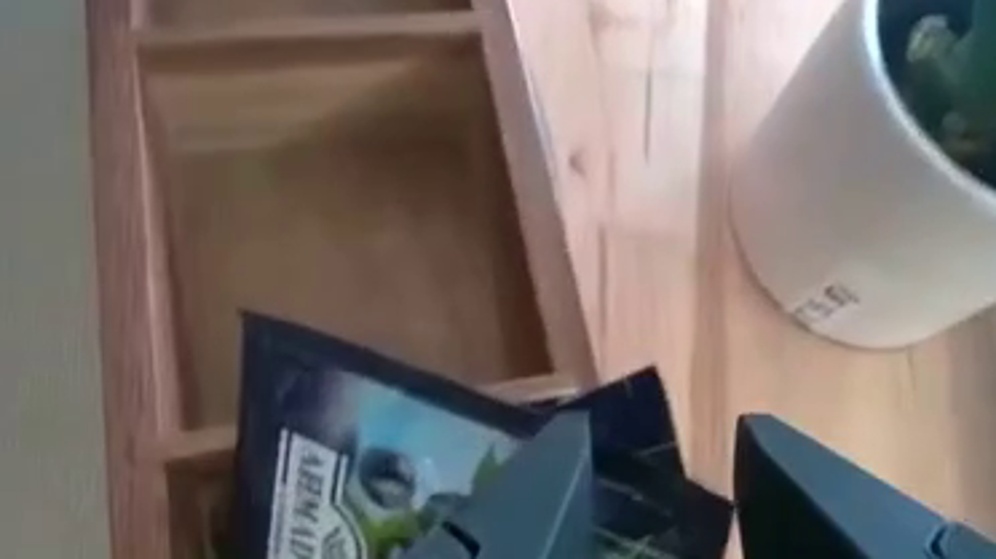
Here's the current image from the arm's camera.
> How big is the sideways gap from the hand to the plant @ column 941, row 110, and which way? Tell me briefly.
5.7 cm right or so.
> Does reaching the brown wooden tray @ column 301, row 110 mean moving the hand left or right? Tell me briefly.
Left, as far as I can tell.
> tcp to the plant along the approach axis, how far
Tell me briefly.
Estimated 7.4 cm.
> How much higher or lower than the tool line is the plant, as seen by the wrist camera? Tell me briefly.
I'd say 3.1 cm up.
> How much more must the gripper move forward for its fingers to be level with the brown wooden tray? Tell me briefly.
Roughly 9.7 cm.
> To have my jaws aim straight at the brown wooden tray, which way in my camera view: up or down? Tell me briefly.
The gripper should go up.
